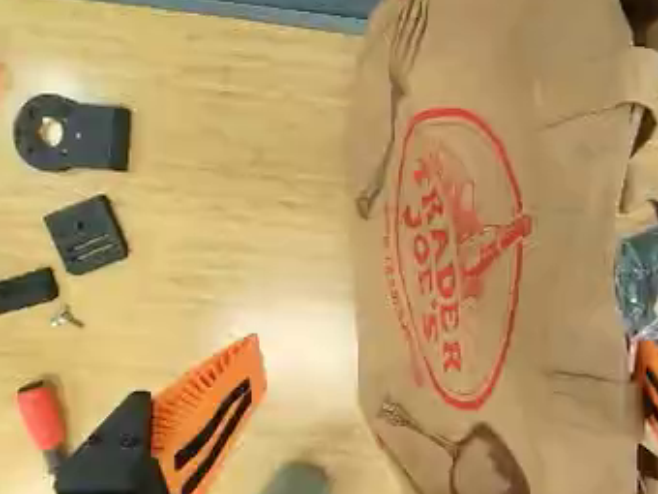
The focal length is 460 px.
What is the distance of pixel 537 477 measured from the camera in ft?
0.616

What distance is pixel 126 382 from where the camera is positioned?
1.743 ft

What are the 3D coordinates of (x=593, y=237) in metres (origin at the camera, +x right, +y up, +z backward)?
(0.095, 0.004, -0.151)

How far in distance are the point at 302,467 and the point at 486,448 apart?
300 millimetres

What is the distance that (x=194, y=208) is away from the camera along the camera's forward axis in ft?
1.674

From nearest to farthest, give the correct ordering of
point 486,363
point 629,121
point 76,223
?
1. point 629,121
2. point 486,363
3. point 76,223

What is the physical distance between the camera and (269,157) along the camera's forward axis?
492 millimetres

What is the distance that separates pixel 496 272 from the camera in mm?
229

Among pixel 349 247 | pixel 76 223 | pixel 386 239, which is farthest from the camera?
pixel 76 223

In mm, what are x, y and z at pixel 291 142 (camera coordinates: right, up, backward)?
(-34, 104, -487)

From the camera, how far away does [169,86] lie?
51.1cm

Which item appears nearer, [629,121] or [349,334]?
[629,121]

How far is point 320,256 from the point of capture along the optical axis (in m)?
0.485

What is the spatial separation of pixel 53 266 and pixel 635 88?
0.552m

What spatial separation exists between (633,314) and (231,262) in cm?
41.1

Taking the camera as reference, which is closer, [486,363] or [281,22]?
[486,363]

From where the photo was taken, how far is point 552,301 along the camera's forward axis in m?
0.178

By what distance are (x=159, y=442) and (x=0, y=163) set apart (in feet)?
1.683

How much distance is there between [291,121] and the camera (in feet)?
1.596

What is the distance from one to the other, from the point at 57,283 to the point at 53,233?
52mm

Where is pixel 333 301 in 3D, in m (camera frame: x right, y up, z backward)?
(0.007, -0.055, -0.483)

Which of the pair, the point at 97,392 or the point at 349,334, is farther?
the point at 97,392

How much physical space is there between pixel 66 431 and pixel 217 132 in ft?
1.119
